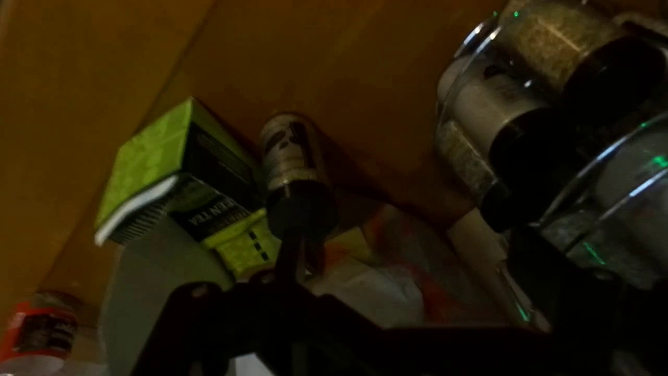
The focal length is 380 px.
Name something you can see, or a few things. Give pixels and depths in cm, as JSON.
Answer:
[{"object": "green tea box", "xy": [156, 152], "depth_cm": 23.0}]

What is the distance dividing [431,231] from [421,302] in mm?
104

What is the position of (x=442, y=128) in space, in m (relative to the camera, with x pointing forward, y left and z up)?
(0.269, -0.075, 0.044)

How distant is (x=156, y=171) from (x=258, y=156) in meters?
0.103

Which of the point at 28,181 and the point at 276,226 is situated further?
the point at 28,181

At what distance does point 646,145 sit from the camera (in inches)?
6.22

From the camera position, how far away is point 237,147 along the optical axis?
0.279 meters

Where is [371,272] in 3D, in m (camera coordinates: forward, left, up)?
(0.289, -0.026, -0.062)

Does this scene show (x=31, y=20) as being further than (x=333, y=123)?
No

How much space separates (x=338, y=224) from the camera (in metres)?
0.336

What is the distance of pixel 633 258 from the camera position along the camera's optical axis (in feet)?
0.557

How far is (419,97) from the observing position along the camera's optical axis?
0.978ft

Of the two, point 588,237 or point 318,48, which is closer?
point 588,237

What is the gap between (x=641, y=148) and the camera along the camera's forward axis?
0.159 metres

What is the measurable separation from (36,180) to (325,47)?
23.5 cm

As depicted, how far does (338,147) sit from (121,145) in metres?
0.163

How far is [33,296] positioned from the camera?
1.205 feet

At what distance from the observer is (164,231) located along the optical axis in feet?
0.898
